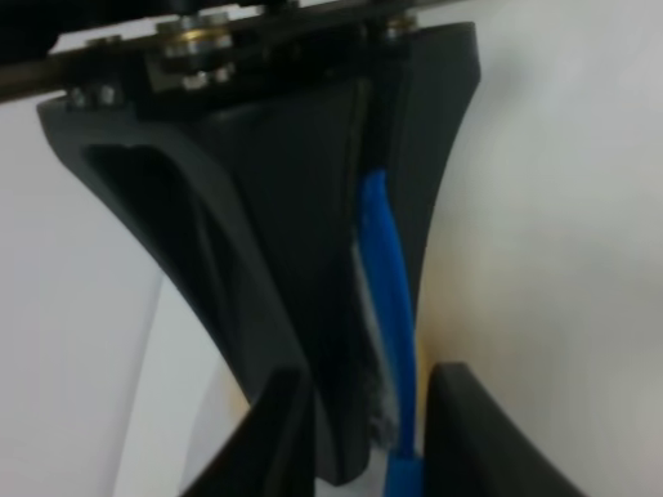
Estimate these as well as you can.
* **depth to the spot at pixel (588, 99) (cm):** 26.3
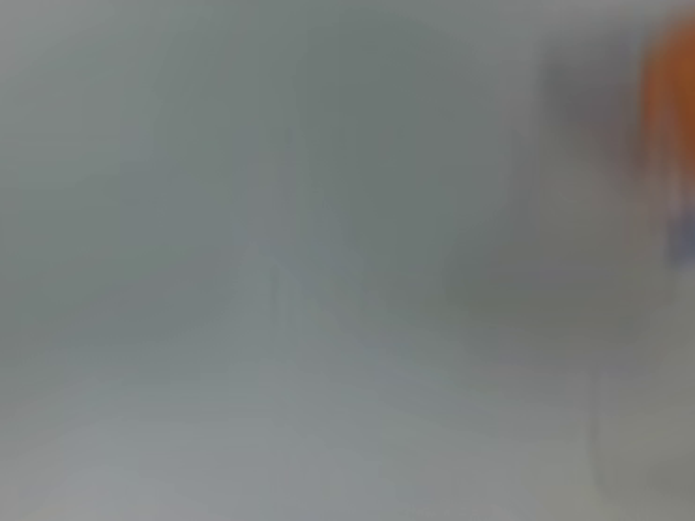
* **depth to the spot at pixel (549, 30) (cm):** 57.7
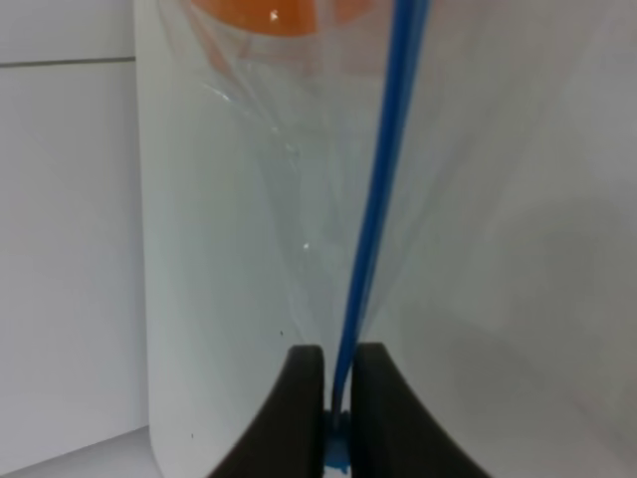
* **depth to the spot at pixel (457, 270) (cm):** 22.3
